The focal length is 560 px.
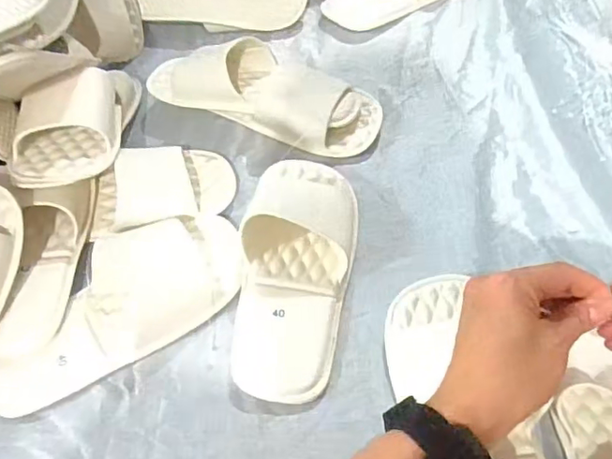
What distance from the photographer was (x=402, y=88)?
646 mm

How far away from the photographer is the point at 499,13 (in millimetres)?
729

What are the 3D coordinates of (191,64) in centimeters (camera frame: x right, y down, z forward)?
(-11.8, -17.1, 58.1)

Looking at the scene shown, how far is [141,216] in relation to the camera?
1.666 ft

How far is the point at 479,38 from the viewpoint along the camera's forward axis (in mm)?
695

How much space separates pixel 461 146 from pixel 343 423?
31.6 centimetres

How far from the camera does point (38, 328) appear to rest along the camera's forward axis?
451mm

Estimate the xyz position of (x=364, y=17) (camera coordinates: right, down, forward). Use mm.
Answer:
(76, -276, 733)

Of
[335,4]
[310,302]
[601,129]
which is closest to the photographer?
[310,302]

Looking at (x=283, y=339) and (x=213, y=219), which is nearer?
(x=283, y=339)

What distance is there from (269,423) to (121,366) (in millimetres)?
131

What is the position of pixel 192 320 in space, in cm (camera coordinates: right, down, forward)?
(-9.4, 7.6, 46.5)

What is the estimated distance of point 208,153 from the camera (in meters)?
0.585

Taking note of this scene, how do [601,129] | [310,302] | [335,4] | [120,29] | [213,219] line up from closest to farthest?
[310,302] → [213,219] → [601,129] → [120,29] → [335,4]

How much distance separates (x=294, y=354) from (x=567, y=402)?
0.202 m

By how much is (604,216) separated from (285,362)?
326 mm

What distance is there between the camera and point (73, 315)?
0.465 meters

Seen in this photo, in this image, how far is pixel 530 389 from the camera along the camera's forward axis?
31.2cm

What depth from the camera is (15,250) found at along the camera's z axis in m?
0.451

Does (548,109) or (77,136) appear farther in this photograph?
(548,109)

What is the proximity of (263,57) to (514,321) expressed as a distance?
43.0cm

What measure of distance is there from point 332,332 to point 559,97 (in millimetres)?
384
